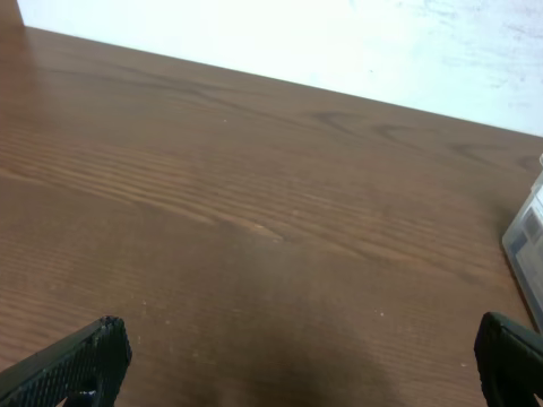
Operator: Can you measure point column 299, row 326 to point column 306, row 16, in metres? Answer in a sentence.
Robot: The distance separating point column 299, row 326 and point column 306, row 16 is roughly 0.453 metres.
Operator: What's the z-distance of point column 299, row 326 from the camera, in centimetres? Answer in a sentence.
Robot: In this image, the depth of point column 299, row 326 is roughly 26.7 centimetres.
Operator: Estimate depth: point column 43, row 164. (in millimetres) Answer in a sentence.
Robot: Seen from the camera, point column 43, row 164 lies at a depth of 372 millimetres.
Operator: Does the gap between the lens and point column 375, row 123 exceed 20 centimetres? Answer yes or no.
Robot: Yes.
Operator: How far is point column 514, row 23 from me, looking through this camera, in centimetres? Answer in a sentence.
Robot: Measured from the camera, point column 514, row 23 is 47.9 centimetres away.
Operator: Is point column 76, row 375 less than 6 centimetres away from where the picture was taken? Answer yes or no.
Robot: No.
